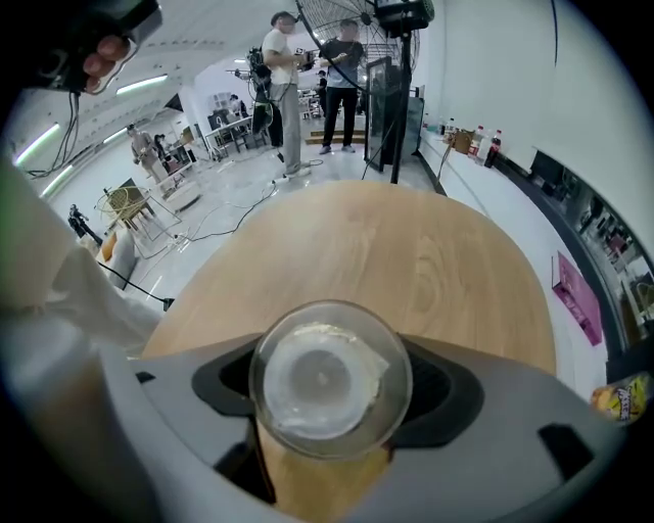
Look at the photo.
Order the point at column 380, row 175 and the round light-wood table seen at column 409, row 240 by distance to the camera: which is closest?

The round light-wood table seen at column 409, row 240, it seems.

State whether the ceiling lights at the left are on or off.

They are on.

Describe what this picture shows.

A fisheye view from a gripper shows a clear round container between its jaws above a light-wood table, with people and equipment in a bright white room behind.

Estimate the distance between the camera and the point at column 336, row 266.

The camera is 17.7 centimetres from the point at column 336, row 266.

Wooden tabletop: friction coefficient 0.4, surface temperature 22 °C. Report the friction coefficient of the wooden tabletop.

The wooden tabletop's friction coefficient is 0.4.

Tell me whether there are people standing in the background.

Yes, there are.

